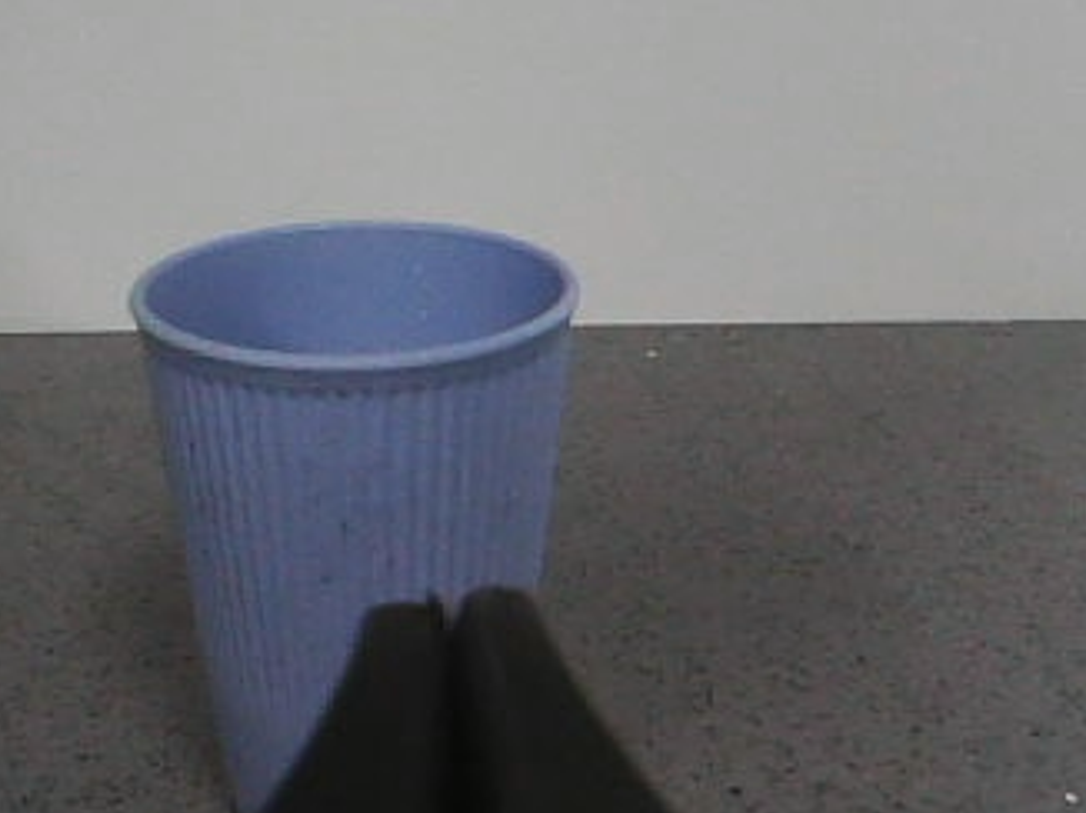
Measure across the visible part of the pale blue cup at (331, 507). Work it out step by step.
Actual span ≈ 6.7 cm
Edge pixels: (184, 538), (556, 462)
Span in the image = √((556 - 184)² + (538 - 462)²) = 380 px
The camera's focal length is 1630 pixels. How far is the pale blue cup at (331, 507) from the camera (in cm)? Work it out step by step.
Depth = focal length × actual span / span in the image = 1630 × 6.7 / 380 = 28.7 cm
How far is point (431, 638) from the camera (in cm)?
10.3
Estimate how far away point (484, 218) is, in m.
0.58
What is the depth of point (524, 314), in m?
0.31
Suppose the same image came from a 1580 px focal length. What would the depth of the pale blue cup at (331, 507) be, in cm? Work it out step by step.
Depth = focal length × actual span / span in the image = 1580 × 6.7 / 380 = 27.9 cm
